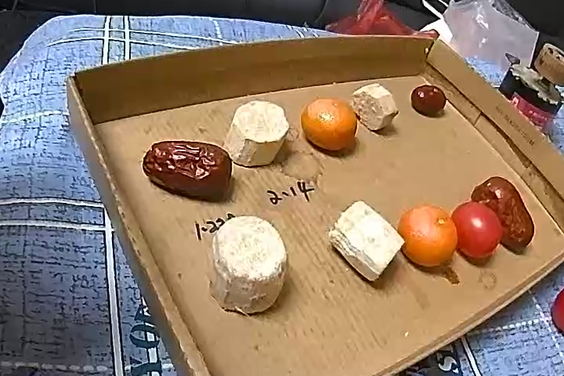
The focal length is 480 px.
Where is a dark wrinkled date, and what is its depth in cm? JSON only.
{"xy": [184, 168], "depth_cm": 23.2}
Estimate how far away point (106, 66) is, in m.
0.25
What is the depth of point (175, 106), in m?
0.29
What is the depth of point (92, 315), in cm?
20.1
